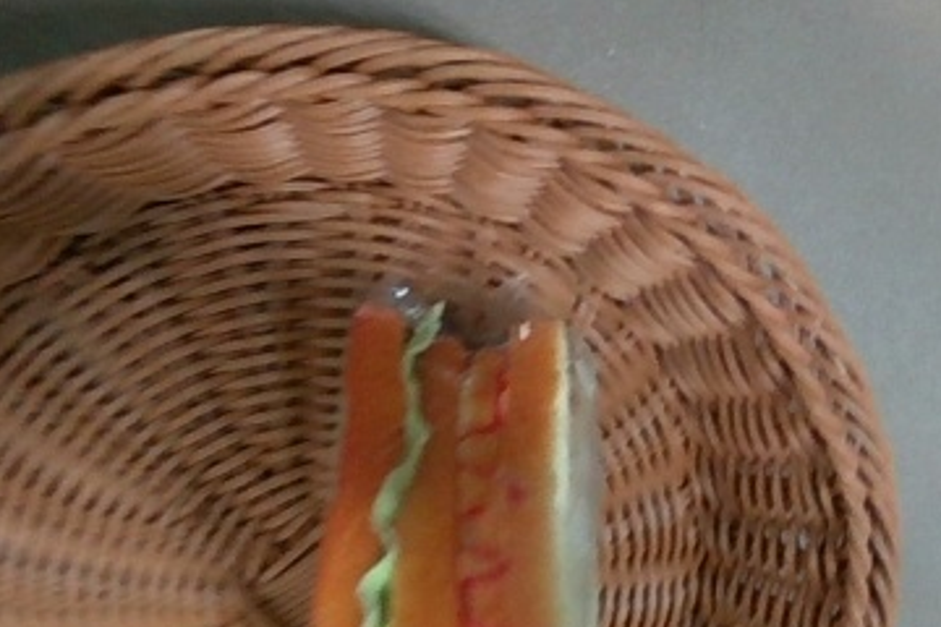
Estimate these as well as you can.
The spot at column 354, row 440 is forty millimetres above the work surface.
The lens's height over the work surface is two hundred sixty-three millimetres.
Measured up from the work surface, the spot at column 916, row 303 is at zero millimetres.
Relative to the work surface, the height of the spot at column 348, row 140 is thirty-two millimetres.
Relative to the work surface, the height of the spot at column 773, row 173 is zero millimetres.
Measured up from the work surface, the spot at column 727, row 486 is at seventeen millimetres.
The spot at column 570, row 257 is twenty millimetres above the work surface.
